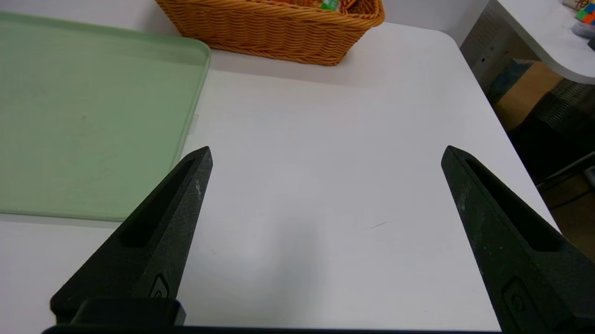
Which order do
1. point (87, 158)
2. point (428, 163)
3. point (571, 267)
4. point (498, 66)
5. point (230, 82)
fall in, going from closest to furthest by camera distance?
point (571, 267) → point (87, 158) → point (428, 163) → point (230, 82) → point (498, 66)

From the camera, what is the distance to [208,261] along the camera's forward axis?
0.244 m

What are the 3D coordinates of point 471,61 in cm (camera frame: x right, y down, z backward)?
(49.9, -31.5, -87.2)

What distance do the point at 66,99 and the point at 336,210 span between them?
0.308 m

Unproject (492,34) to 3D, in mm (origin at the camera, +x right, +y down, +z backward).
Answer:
(518, -363, -801)

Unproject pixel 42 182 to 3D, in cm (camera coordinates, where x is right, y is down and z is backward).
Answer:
(-22.5, 1.2, -26.0)

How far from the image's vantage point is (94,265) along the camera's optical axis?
6.6 cm

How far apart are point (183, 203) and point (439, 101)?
0.418m

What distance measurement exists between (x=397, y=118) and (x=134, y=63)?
1.098 ft

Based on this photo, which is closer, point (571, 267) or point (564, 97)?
point (571, 267)

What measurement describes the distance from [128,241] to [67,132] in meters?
0.292

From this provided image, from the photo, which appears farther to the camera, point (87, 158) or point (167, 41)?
point (167, 41)

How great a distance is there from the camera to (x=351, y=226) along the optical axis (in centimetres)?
28.3

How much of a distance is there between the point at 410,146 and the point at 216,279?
25.9cm

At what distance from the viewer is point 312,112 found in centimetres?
36.7

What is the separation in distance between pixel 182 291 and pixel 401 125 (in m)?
0.303

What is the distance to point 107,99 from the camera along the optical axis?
0.327 m

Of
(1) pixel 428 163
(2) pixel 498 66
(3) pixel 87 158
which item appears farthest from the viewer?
(2) pixel 498 66

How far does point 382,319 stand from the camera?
0.780 feet

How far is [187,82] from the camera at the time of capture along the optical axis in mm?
362

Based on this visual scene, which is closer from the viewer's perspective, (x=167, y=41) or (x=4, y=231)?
(x=4, y=231)

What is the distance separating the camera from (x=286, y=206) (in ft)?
0.936

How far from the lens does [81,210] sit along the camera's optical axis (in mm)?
251
